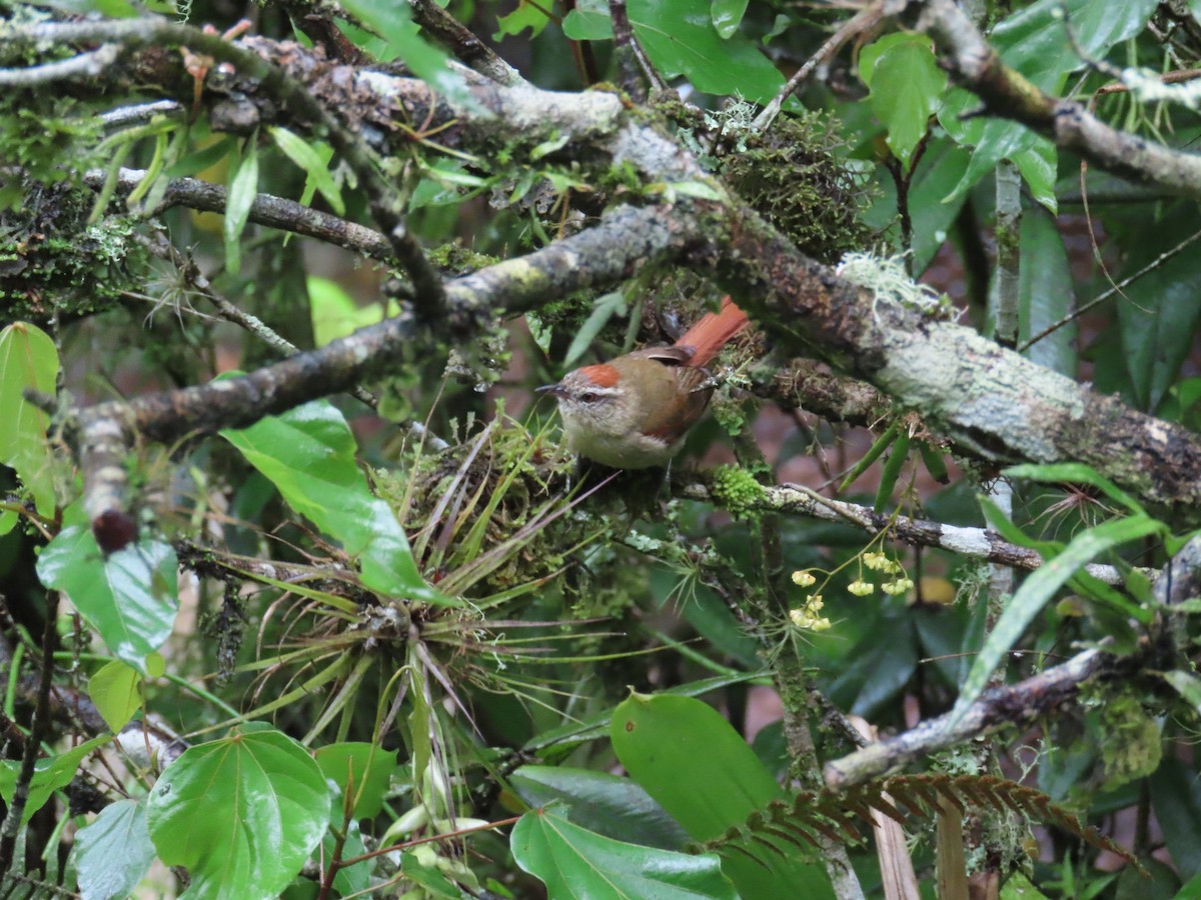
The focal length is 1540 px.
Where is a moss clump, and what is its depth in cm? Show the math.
Position in the image: (800, 184)
Opposite edges: (751, 133), (860, 246)
Span in the image = √((860 − 751)² + (246 − 133)²) = 157 px
Actual span ≈ 9.6 cm
Distance = focal length × actual span ÷ span in the image = 1540 × 9.6 ÷ 157 = 94.2 cm
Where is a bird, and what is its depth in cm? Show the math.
Position in the image: (645, 395)
Opposite edges: (568, 448), (749, 320)
Span in the image = √((749 − 568)² + (448 − 320)²) = 222 px
Actual span ≈ 14.7 cm
Distance = focal length × actual span ÷ span in the image = 1540 × 14.7 ÷ 222 = 102.0 cm
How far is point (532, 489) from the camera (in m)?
1.00
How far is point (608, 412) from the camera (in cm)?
98.9
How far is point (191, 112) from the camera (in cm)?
66.7
